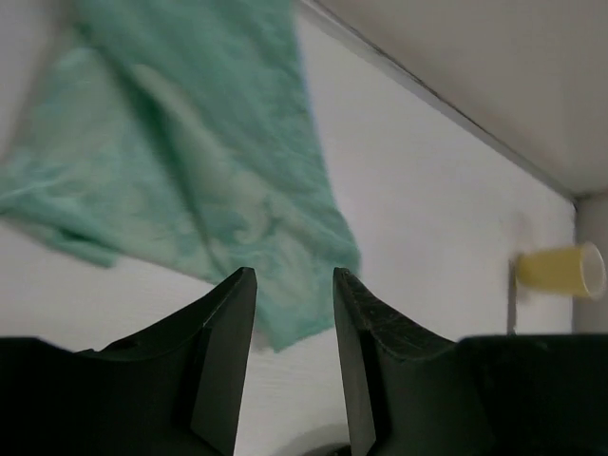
Query: At what distance from the camera does the spot at (x=526, y=268) appear? [meters] Tell me briefly.
Result: Depth: 0.604m.
Query: whether the spot at (x=327, y=147) is farther from the viewer than the spot at (x=43, y=206)
Yes or no?
Result: yes
Query: How far does the camera sit from the spot at (x=112, y=264)? [meters] Tell me briefly.
Result: 0.299m, roughly.
Query: From the spot at (x=586, y=330), how far is the spot at (x=112, y=264)? [meters] Answer in a sentence.
Result: It comes to 0.846m.
Query: need distance the spot at (x=241, y=141) to the spot at (x=327, y=147)
[meters] Tell me briefly.
Result: Estimated: 0.104m.
Query: Find the distance between the spot at (x=361, y=259) and the camera. [meters] Tell me briefly.
Result: Approximately 0.434m.
Query: How far away does the spot at (x=586, y=330) sit from the point where this was shot? [meters] Answer in a sentence.
Result: I'd estimate 0.727m.
Query: Distance of the spot at (x=241, y=141) from the lens? [meters] Answer in a sentence.
Result: The depth is 0.370m.
